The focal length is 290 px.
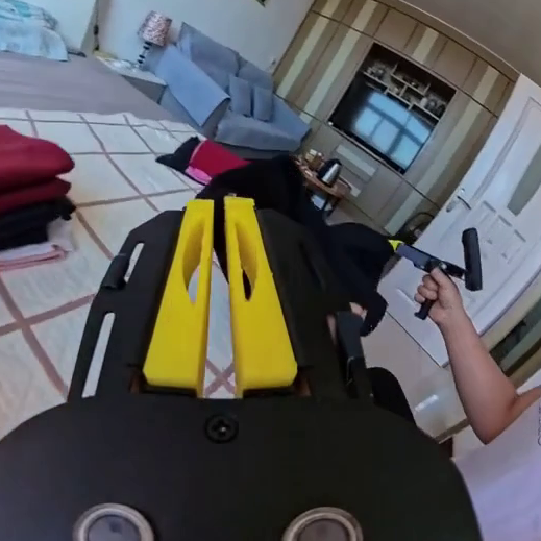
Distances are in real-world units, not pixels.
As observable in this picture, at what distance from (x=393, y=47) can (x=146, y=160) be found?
3944mm

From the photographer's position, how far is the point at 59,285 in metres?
0.338

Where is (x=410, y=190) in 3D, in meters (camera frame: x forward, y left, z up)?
(3.615, -1.887, 0.961)

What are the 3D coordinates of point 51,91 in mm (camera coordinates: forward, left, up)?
(712, 778, 623)

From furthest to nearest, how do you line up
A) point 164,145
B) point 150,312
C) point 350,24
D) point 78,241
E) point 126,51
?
1. point 350,24
2. point 126,51
3. point 164,145
4. point 78,241
5. point 150,312

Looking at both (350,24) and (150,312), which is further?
(350,24)

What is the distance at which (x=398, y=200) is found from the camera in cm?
371.6

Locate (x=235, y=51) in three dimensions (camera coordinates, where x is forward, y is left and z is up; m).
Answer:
(2.550, 0.291, 2.331)

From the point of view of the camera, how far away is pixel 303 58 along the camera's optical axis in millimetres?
3424

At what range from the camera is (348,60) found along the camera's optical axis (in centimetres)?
325.1

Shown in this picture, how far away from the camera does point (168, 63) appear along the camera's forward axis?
1892mm

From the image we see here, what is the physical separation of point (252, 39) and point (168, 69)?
1547mm

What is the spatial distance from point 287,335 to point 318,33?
179.75 inches

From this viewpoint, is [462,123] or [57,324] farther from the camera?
[462,123]

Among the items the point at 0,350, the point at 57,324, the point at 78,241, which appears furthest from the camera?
the point at 78,241

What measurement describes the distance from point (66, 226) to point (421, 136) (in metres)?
4.150

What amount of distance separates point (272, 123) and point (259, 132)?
1045 mm

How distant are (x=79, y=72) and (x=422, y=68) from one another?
390.1 centimetres

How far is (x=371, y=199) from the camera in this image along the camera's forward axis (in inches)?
151.50

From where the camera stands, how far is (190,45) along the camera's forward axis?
194.8cm

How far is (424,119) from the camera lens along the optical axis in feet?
10.847

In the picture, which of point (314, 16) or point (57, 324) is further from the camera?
point (314, 16)

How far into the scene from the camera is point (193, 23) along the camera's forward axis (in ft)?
6.628
